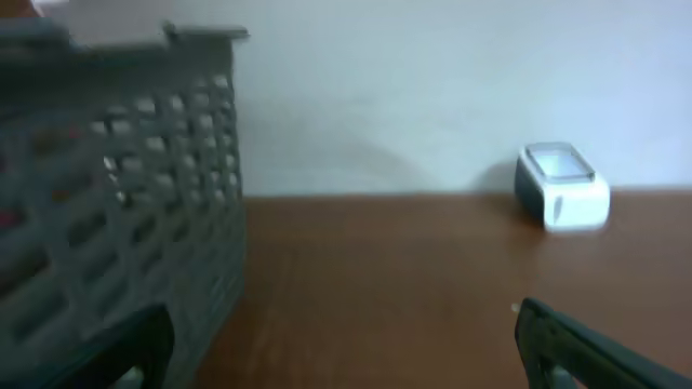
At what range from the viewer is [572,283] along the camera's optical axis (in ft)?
1.26

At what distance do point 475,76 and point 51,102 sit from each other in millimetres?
545

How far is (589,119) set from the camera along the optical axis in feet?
1.84

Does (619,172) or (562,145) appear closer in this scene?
(562,145)

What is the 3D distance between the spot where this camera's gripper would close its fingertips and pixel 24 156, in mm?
149

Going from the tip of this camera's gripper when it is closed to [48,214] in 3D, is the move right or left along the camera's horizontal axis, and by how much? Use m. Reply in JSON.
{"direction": "left", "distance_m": 0.131}

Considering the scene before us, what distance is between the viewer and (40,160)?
150 mm

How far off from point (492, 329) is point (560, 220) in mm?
233

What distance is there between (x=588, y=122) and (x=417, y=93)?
0.28 meters

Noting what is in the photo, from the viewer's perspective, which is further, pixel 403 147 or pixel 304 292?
pixel 403 147

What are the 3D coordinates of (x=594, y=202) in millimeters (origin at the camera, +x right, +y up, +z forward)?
(335, -10, 471)

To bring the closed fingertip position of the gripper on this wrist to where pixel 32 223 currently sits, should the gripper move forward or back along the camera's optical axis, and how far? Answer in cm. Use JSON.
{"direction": "forward", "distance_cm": 5.1}

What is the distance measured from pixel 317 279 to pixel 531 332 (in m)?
0.36

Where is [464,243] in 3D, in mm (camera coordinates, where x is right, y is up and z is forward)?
(159, -65, 475)

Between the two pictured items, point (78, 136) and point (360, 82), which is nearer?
point (78, 136)

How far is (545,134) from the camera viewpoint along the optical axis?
579mm

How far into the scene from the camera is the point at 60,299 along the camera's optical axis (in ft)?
0.52

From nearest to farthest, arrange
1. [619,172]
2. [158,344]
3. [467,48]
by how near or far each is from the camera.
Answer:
[158,344] < [467,48] < [619,172]

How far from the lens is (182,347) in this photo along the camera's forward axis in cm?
26.6

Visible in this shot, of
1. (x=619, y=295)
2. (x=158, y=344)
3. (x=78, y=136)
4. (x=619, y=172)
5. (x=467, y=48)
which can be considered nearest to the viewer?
(x=158, y=344)

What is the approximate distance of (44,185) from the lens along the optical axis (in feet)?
0.50

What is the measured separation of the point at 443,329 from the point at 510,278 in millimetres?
117

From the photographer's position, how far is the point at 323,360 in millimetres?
320

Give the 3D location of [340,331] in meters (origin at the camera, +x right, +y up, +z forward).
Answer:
(-0.007, -0.136, 0.351)

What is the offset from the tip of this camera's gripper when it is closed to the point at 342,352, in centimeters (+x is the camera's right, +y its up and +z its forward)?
(-0.3, -11.3, 23.1)

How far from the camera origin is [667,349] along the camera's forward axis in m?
0.30

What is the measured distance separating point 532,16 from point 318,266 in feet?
1.56
